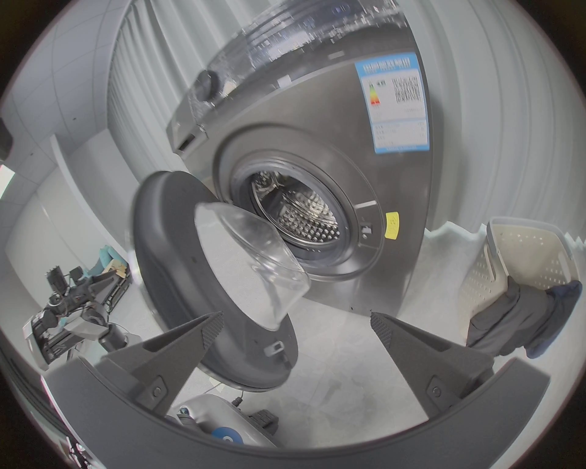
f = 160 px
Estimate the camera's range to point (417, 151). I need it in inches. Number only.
5.6
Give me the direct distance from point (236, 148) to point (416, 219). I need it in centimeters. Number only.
34.0
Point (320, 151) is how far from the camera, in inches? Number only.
8.3
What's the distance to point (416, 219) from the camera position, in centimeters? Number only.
20.0
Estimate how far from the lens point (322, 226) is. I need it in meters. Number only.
0.567
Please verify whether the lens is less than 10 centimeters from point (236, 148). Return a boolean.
False
